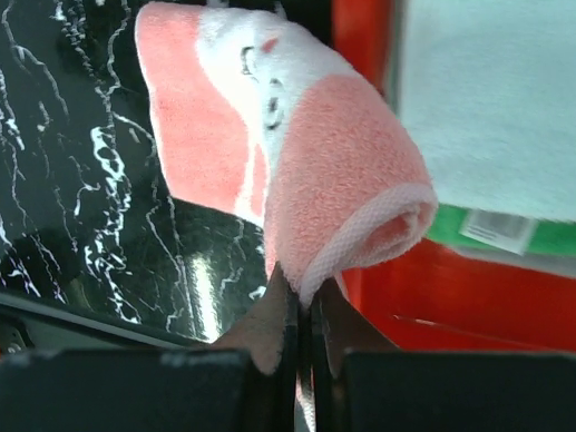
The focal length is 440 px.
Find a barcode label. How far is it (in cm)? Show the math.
Location: (503, 231)
Opposite edges: (466, 220), (530, 237)
Span in the image = √((530 - 466)² + (237 - 220)²) = 66 px
Actual span ≈ 3.1 cm
Distance from the camera = focal length × actual span / span in the image = 440 × 3.1 / 66 = 20.7 cm
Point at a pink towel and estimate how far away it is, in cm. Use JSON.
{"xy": [314, 140], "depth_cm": 13.4}
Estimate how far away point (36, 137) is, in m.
0.352
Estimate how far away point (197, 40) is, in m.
0.224
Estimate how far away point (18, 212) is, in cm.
40.7
